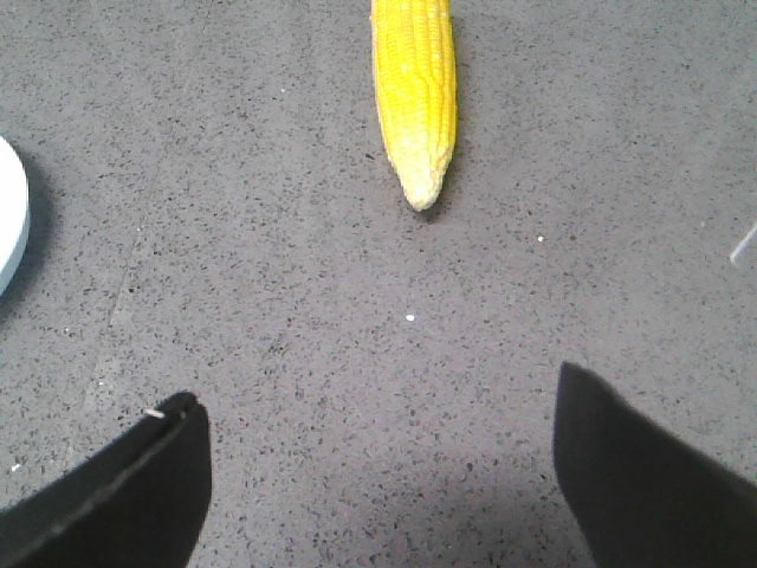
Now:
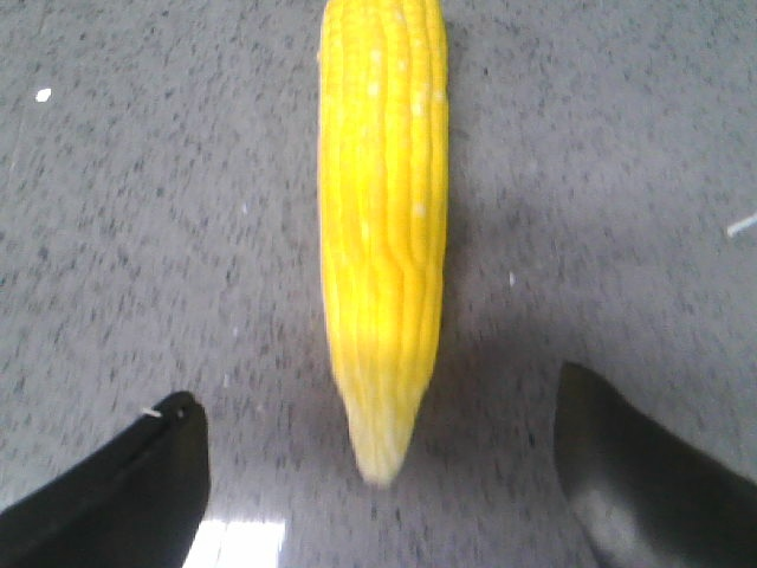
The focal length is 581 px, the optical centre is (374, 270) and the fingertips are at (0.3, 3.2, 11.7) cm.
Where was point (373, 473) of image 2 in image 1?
[418, 200]
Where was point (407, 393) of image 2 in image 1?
[436, 150]
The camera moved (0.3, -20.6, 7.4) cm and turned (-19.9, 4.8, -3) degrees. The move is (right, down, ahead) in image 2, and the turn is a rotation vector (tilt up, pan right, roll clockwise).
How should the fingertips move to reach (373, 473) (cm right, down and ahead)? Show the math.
Match in image 1: (418, 200)
Lens distortion: small
Without the rotation = (418, 200) rotated by (19.9, -4.8, 3) degrees = (381, -21)
Parallax in y = -21 - 473 = -494 px
Pixels from centre = -21 - 270 = -291 px
Depth = (focal length * move down - pixels from centre * move ahead) / parallax = (581 * (-20.6) - (-291) * 7.4) / (-494) = (-11968.6 - (-2153.4)) / (-494) = -9815.2 / (-494) = 19.9 cm
Right of the camera = (x - centre x) * depth / focal length = (373 - 374) * 19.9 / 581 = 0.0 cm
Down from the camera = (y - centre y) * depth / focal length = (473 - 270) * 19.9 / 581 = 7.0 cm
From the fingertips = (right, down, depth) - fingertips = (0.0, 7.0, 19.9) - (0.3, 3.2, 11.7) = (-0.3, 3.8, 8.2) cm
Would closing now pinch that exact spot? no
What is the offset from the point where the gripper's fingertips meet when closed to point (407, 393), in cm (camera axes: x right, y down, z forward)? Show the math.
Match in image 1: (436, 150)
Lens distortion: small
Without the rotation = (436, 150) rotated by (19.9, -4.8, 3) degrees = (405, -83)
Parallax in y = -83 - 393 = -476 px
Pixels from centre = -83 - 270 = -353 px
Depth = (focal length * move down - pixels from centre * move ahead) / parallax = (581 * (-20.6) - (-353) * 7.4) / (-476) = (-11968.6 - (-2612.2)) / (-476) = -9356.4 / (-476) = 19.7 cm
Right of the camera = (x - centre x) * depth / focal length = (407 - 374) * 19.7 / 581 = 1.1 cm
Down from the camera = (y - centre y) * depth / focal length = (393 - 270) * 19.7 / 581 = 4.2 cm
From the fingertips = (right, down, depth) - fingertips = (1.1, 4.2, 19.7) - (0.3, 3.2, 11.7) = (0.8, 1.0, 8.0) cm
Would closing now pinch that exact spot? no
